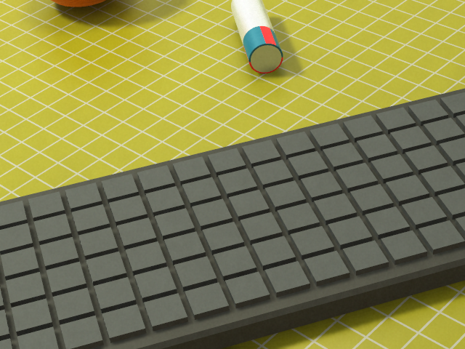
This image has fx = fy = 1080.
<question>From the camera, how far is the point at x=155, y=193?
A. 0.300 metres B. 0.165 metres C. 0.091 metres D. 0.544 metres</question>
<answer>D</answer>
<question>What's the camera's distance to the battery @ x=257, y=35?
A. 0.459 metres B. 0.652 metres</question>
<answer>B</answer>
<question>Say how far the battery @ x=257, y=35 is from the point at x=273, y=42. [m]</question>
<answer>0.012 metres</answer>
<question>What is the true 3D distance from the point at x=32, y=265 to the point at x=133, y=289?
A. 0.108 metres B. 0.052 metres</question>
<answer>B</answer>
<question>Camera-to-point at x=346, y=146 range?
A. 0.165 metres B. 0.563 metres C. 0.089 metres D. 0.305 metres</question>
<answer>B</answer>
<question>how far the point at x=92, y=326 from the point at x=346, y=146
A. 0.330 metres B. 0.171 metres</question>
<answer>B</answer>
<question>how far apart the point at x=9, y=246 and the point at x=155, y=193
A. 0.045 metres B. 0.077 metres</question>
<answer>B</answer>
